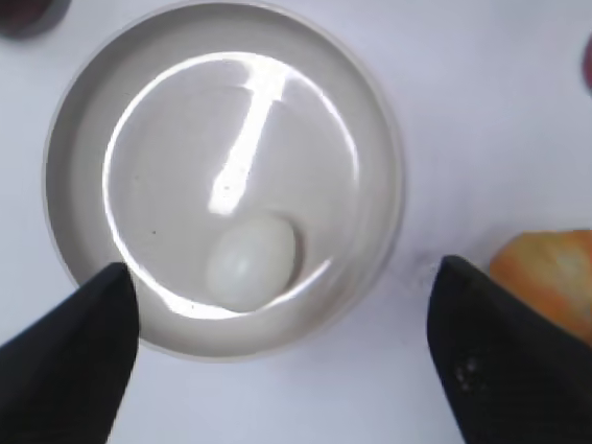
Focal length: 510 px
Query: From the camera's point of view, is pixel x=1, y=312 or the egg seen at x=253, y=263 farther away?
Result: pixel x=1, y=312
Query: From the camera's point of view, is pixel x=543, y=50 or pixel x=32, y=98 farther away?
Result: pixel x=32, y=98
Query: From the camera's point of view, is pixel x=364, y=26 or pixel x=196, y=407 farther away?
Result: pixel x=196, y=407
Query: From the camera's point of view, is pixel x=512, y=283 or the plate seen at x=81, y=131 farther away?
Result: the plate seen at x=81, y=131
Query: the depth at pixel x=189, y=77, in cm? Round it.
Result: 32 cm
Query: Between the egg seen at x=253, y=263 and pixel x=189, y=77, how far is it, in cm? Round it.
Result: 13 cm
Query: Estimate how far pixel x=364, y=26 lies from the plate seen at x=81, y=131 in the physical scene. Give it in cm. Round it.
Result: 19 cm
